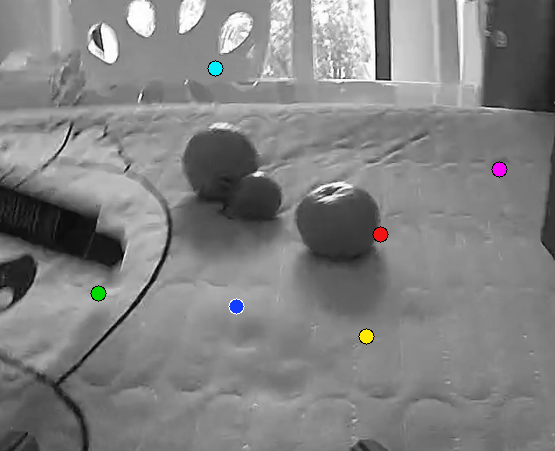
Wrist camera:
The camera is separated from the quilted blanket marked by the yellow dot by 9.0 inches.
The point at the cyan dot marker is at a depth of 31.3 inches.
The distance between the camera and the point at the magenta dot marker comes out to 14.2 inches.
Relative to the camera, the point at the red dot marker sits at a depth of 11.7 inches.
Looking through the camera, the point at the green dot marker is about 10.2 inches away.
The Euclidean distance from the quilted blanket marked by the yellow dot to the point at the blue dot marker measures 2.1 inches.
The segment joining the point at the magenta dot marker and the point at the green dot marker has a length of 9.2 inches.
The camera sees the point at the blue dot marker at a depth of 9.8 inches.
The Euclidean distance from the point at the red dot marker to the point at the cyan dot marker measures 21.7 inches.
